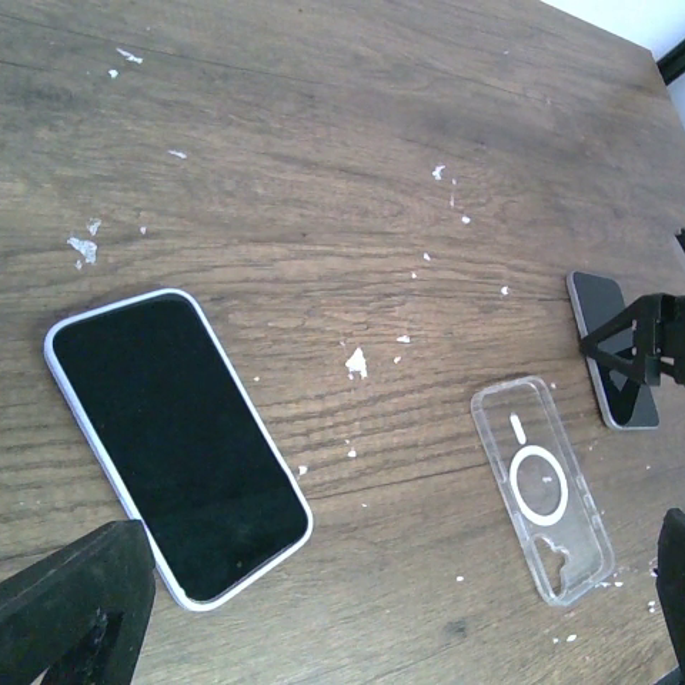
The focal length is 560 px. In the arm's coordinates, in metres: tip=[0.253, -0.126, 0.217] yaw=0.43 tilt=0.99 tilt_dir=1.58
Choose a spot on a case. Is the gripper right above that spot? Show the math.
Case: pixel (543, 485)
Going straight down, the gripper lands at: (172, 586)
Error right in the image ≈ 0.247 m
Error up in the image ≈ 0.071 m
Image right, in the arm's axes = (cos(yaw), sin(yaw)) = (cos(0.43), sin(0.43)) = (0.909, 0.417)
Image up, in the arm's axes = (-sin(yaw), cos(yaw)) = (-0.417, 0.909)
Move = error right * image right + error up * image up = 0.247 * (0.909, 0.417) + 0.071 * (-0.417, 0.909) = (0.195, 0.168) m
Goal = tip + move = (0.253, -0.126) + (0.195, 0.168) = (0.448, 0.042) m
Distance to move = sqrt(0.195^2 + 0.168^2) = 0.257 m
Lined up (within 0.02 m)? 0.257 >= 0.02, so no
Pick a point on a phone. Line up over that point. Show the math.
Phone: pixel (184, 448)
Going straight down, the gripper lands at: (172, 586)
Error right in the image ≈ -0.005 m, ignoring height (the point only appears right of the landing spot because of the viewpoint)
Error up in the image ≈ 0.062 m
Image right, in the arm's axes = (cos(yaw), sin(yaw)) = (cos(0.43), sin(0.43)) = (0.909, 0.417)
Image up, in the arm's axes = (-sin(yaw), cos(yaw)) = (-0.417, 0.909)
Move = error right * image right + error up * image up = -0.005 * (0.909, 0.417) + 0.062 * (-0.417, 0.909) = (-0.030, 0.054) m
Goal = tip + move = (0.253, -0.126) + (-0.030, 0.054) = (0.223, -0.072) m
Distance to move = sqrt((-0.030)^2 + 0.054^2) = 0.062 m
Lined up before moving (within 0.02 m)? 0.062 >= 0.02, so no
